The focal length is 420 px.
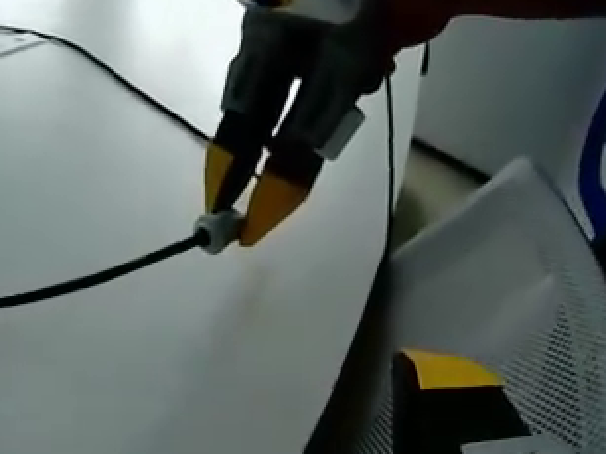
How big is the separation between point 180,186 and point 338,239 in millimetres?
159

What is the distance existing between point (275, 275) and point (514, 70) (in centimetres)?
237.8

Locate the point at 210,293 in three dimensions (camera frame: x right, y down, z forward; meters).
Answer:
(-0.067, 0.050, 0.302)

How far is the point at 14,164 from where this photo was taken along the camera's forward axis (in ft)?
1.030

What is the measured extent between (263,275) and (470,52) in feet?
7.669

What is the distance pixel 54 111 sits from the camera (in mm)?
394

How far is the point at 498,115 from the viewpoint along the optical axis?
2297 mm

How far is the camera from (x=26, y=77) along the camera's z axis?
424mm

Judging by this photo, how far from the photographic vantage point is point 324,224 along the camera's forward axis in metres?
0.413

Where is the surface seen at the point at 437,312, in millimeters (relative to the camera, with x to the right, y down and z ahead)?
(110, 69, 319)

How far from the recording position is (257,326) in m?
0.297

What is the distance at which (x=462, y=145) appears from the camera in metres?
2.492

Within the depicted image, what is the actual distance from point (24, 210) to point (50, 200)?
2.5 cm

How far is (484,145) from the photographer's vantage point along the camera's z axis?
243.5 centimetres

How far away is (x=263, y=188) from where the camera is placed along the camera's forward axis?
225 millimetres

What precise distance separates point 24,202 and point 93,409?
0.190 metres

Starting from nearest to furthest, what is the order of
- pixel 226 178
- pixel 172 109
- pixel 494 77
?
1. pixel 226 178
2. pixel 172 109
3. pixel 494 77

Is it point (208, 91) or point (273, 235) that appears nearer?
point (273, 235)

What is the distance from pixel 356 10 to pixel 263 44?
0.066 metres

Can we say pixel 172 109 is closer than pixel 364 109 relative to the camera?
Yes

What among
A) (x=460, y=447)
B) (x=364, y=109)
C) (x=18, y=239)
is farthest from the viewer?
(x=364, y=109)

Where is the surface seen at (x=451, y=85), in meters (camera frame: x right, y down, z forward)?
(0.934, -0.795, 2.324)

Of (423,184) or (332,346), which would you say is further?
(423,184)
